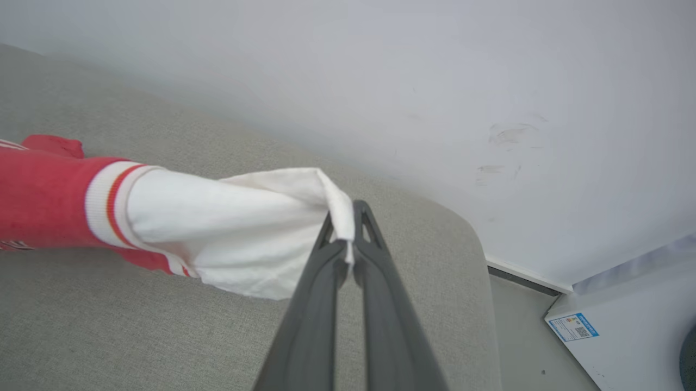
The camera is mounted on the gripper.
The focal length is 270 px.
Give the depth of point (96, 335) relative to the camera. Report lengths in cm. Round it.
Roughly 24 centimeters.

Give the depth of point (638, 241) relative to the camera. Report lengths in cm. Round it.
Roughly 65 centimeters.

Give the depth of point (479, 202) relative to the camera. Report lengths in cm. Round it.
Roughly 67 centimeters.

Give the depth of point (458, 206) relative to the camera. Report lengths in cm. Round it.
Roughly 69 centimeters.

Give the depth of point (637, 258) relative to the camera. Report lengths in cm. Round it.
Roughly 68 centimeters.

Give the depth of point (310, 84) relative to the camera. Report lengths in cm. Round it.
Roughly 54 centimeters.

